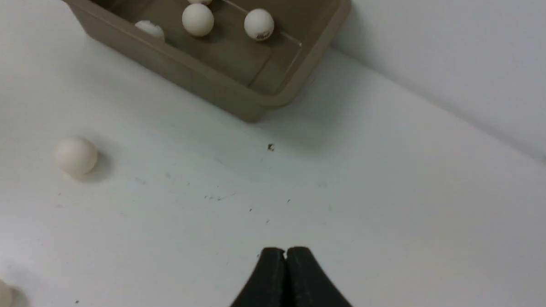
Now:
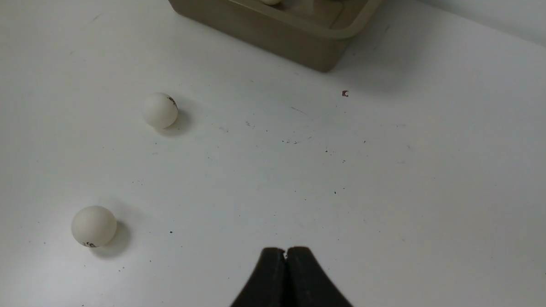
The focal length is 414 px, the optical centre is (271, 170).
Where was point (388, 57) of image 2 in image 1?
[313, 112]
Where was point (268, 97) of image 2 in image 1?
[192, 146]
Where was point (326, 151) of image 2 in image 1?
[250, 210]
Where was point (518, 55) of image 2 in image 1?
[427, 119]
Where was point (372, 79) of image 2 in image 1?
[298, 134]
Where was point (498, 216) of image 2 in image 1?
[403, 281]
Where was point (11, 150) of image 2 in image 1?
out of view
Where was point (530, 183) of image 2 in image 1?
[431, 249]
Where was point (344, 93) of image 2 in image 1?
[270, 147]
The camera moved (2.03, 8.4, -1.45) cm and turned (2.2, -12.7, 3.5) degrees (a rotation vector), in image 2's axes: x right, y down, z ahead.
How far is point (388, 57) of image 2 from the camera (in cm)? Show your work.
Same point in image 1: (313, 112)
Lens distortion: small
Without the rotation = (313, 112) rotated by (-2.2, 12.7, -3.5) degrees = (406, 120)
Parallax in y = 120 - 57 = 63 px
Pixels from centre = 120 - 170 = -50 px
Depth = (focal length * move down - pixels from centre * move ahead) / parallax = (414 * 8.4 - (-50) * (-1.45)) / 63 = (3477.6 - 72.5) / 63 = 3405.1 / 63 = 54.0 cm
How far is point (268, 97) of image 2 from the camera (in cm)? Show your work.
Same point in image 1: (192, 146)
Lens distortion: small
Without the rotation = (192, 146) rotated by (-2.2, 12.7, -3.5) degrees = (284, 164)
Parallax in y = 164 - 97 = 67 px
Pixels from centre = 164 - 170 = -6 px
Depth = (focal length * move down - pixels from centre * move ahead) / parallax = (414 * 8.4 - (-6) * (-1.45)) / 67 = (3477.6 - 8.7) / 67 = 3468.9 / 67 = 51.8 cm
